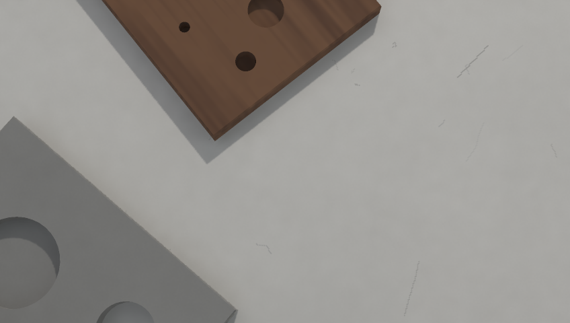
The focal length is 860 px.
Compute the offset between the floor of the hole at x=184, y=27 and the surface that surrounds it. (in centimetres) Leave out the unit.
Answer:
0.7
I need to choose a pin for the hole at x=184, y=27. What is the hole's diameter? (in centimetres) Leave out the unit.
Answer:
0.4
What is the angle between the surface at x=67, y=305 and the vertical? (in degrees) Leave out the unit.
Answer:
90
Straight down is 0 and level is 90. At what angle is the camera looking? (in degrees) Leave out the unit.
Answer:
10
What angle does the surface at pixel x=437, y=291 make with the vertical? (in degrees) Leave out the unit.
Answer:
90
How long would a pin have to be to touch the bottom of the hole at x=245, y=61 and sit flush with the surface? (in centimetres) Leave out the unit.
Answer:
0.8
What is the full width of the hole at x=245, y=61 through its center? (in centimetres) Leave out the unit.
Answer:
0.8
